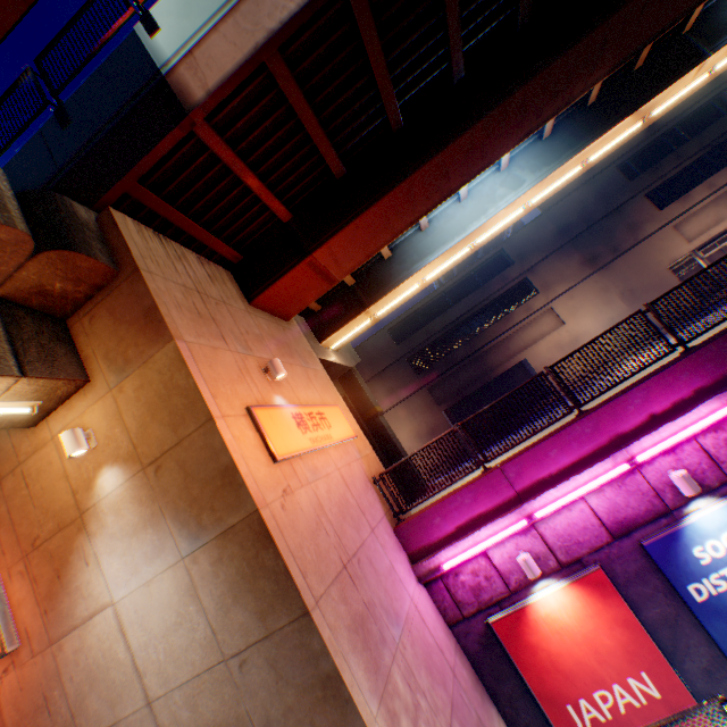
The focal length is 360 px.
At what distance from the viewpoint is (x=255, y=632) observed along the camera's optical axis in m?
4.99

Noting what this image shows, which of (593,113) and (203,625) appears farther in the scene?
(593,113)

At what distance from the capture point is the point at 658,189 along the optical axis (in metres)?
26.8

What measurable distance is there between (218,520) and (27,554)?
397 cm

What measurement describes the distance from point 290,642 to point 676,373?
28.3 ft

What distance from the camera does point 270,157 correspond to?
820 cm

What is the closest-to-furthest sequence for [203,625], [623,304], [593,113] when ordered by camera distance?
1. [203,625]
2. [593,113]
3. [623,304]

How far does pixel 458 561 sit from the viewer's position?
8.09 metres

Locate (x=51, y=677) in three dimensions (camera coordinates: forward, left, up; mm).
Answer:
(5895, 5056, -5093)

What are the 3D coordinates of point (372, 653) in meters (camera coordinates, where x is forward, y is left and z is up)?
(5.36, -0.13, -4.28)

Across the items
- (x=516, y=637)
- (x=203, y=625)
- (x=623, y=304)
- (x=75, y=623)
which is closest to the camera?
(x=203, y=625)

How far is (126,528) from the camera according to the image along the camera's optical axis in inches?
227

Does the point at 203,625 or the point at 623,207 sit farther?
the point at 623,207

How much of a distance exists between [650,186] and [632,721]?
104ft

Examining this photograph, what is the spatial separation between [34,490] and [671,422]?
1204cm

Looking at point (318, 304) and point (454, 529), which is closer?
point (454, 529)

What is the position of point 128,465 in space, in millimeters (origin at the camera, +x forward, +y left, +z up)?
(5891, 3801, -1648)

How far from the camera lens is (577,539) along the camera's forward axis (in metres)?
7.64

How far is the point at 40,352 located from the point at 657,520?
38.2 feet

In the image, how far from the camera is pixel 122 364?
6148 mm

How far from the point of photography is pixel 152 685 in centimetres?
536

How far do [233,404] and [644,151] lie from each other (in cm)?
3567

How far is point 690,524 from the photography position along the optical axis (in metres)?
7.05
